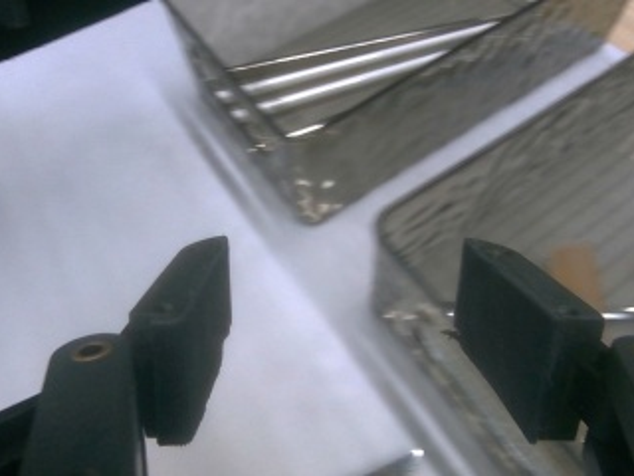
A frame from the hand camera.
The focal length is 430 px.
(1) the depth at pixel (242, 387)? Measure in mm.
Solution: Approx. 210 millimeters.
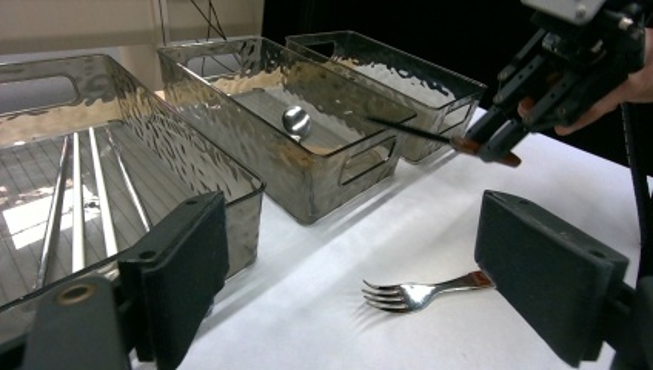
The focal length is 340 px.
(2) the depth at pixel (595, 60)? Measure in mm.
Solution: Approx. 241 millimeters.
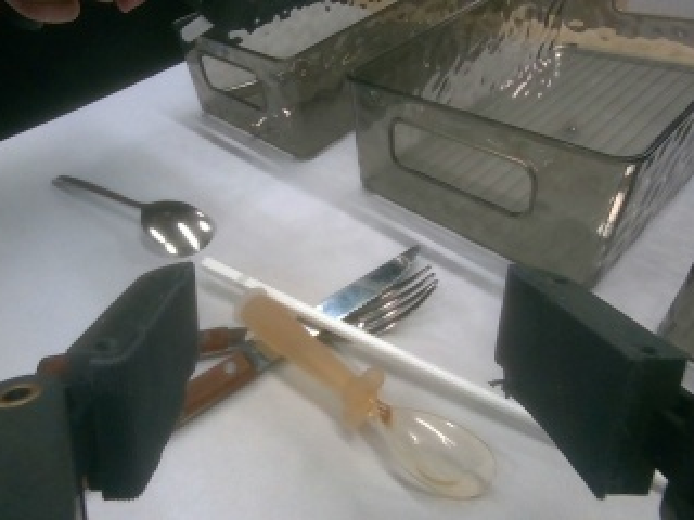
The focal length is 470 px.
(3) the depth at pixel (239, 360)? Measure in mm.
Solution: Approx. 212 millimeters.
